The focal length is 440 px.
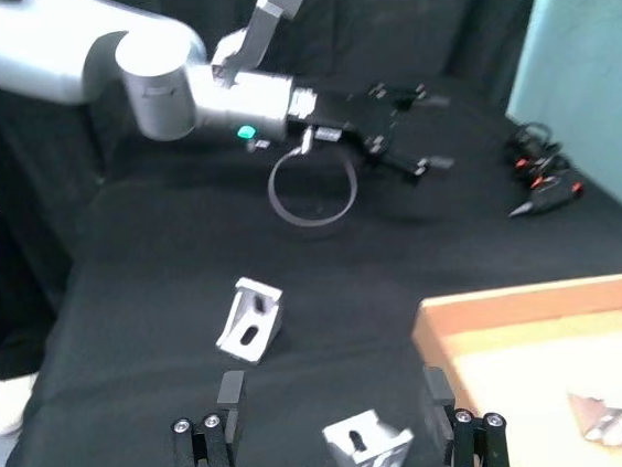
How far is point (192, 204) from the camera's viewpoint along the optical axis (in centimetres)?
46.2

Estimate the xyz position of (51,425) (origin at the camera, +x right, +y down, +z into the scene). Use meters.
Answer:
(-0.166, 0.123, 0.271)

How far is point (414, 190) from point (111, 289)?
0.34 metres

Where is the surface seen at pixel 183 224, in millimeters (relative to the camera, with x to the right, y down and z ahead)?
(-128, -9, 435)

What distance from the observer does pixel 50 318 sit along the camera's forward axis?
1.01 meters

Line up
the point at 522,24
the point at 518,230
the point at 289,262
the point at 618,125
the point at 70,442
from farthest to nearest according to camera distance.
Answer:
the point at 522,24, the point at 618,125, the point at 518,230, the point at 289,262, the point at 70,442

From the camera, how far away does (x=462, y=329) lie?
34.8 centimetres

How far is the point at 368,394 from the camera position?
304mm

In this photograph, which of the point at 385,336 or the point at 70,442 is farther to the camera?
the point at 385,336

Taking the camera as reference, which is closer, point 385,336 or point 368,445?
point 368,445

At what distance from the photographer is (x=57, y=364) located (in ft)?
1.00

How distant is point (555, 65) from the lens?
3.130 ft

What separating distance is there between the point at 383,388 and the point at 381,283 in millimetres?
104

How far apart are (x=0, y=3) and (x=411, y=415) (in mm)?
461

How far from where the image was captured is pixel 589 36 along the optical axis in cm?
86.4

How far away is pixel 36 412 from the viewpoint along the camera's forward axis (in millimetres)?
279

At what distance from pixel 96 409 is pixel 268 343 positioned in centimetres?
12.3

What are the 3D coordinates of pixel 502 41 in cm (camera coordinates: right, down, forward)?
(41.8, -41.9, 94.9)

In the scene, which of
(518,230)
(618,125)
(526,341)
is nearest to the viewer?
(526,341)

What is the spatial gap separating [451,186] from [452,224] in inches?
3.03

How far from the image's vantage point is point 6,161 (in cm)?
84.7

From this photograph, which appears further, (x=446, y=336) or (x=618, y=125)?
(x=618, y=125)

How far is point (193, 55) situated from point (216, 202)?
0.15 meters
